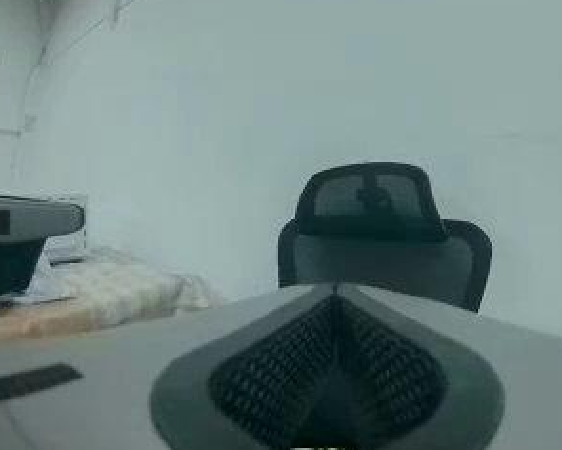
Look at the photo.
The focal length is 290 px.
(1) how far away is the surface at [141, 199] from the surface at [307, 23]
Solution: roughly 1.044 m
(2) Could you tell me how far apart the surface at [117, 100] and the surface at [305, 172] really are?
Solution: roughly 1.252 m
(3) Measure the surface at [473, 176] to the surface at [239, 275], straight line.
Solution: roughly 0.795 m
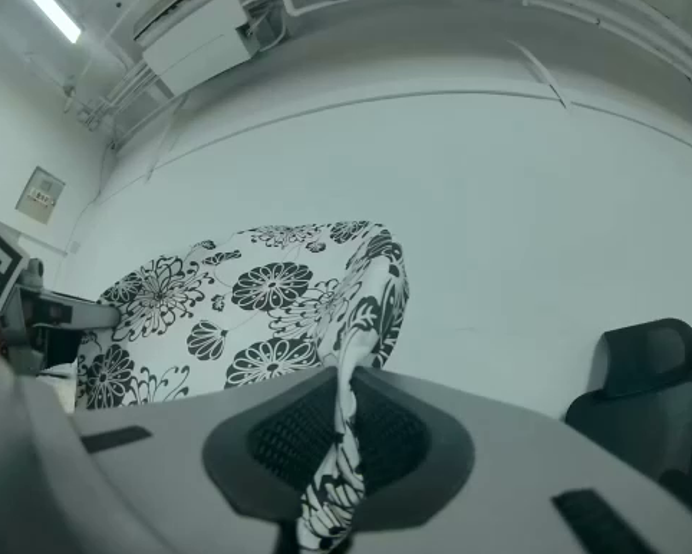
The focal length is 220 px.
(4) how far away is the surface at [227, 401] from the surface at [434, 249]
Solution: roughly 0.222 m
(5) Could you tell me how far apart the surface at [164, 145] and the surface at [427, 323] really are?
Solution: roughly 0.785 m
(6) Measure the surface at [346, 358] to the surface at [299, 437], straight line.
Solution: roughly 0.041 m
